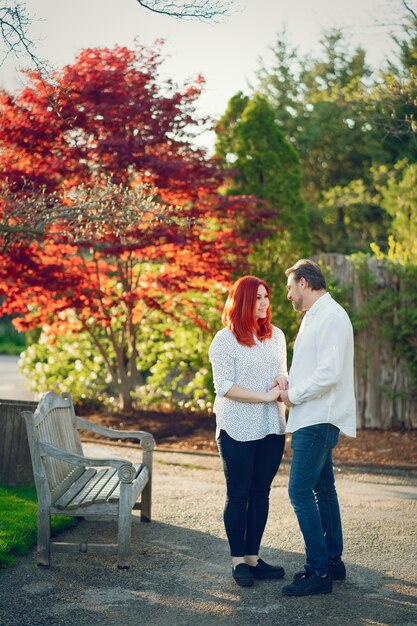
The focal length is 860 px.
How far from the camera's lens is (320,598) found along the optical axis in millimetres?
5230

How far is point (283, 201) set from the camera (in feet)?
42.2

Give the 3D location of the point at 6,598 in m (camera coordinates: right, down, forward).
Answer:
(-1.22, 1.73, 5.20)

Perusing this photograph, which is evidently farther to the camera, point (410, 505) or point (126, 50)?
point (126, 50)

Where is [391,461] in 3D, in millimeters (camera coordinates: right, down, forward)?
(2159, 1752, 10133)

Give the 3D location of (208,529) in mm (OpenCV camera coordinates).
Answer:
(0, 1741, 6906)

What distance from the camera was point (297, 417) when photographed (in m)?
5.30

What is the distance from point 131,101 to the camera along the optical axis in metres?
11.2

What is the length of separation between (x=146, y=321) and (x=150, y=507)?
6.36m

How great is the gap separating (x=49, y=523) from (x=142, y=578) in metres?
0.77

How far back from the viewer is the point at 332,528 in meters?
5.58

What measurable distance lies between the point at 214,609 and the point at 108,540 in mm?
1730

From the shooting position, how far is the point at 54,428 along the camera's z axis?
6.70 m

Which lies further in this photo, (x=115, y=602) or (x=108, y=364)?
(x=108, y=364)

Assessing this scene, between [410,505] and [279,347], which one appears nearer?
[279,347]

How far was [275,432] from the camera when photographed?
550cm

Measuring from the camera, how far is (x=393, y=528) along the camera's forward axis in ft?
22.9

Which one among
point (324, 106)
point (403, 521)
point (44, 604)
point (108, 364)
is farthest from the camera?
point (324, 106)

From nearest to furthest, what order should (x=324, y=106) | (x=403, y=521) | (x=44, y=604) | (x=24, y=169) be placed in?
1. (x=44, y=604)
2. (x=403, y=521)
3. (x=24, y=169)
4. (x=324, y=106)

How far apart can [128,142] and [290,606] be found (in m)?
7.22

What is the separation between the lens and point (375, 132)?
26.4 metres

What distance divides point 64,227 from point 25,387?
29.2 feet

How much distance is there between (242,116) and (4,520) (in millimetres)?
8381
